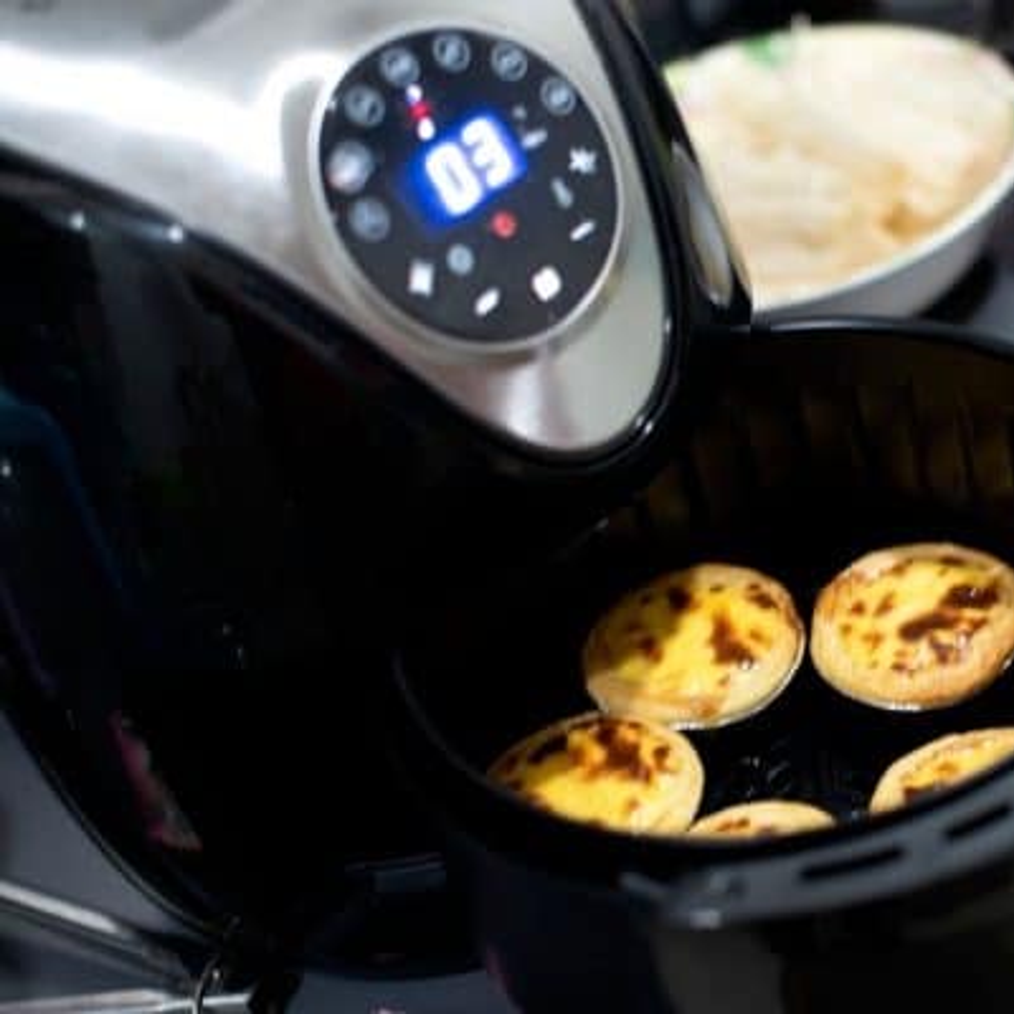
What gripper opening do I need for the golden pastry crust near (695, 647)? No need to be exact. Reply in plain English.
Around 6 cm, I'd say.
